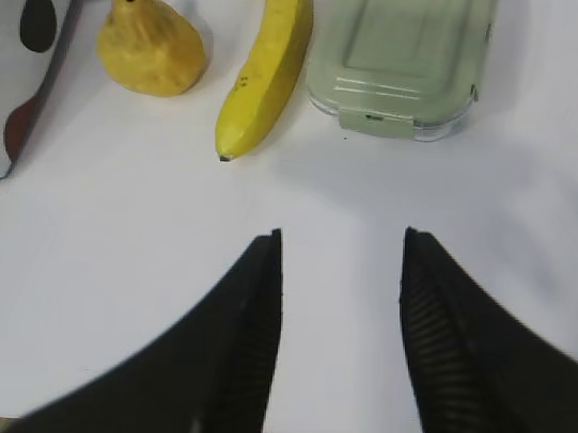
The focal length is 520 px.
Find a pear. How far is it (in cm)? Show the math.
Pixel: (151, 48)
Opposite edges: (131, 89), (172, 6)
Span in the image = √((172 − 131)² + (89 − 6)²) = 93 px
True span ≈ 6.6 cm
Distance = focal length × true span ÷ span in the image = 520 × 6.6 ÷ 93 = 36.9 cm
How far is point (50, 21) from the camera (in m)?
0.41
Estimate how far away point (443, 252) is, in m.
0.10
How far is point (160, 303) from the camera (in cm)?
32.9
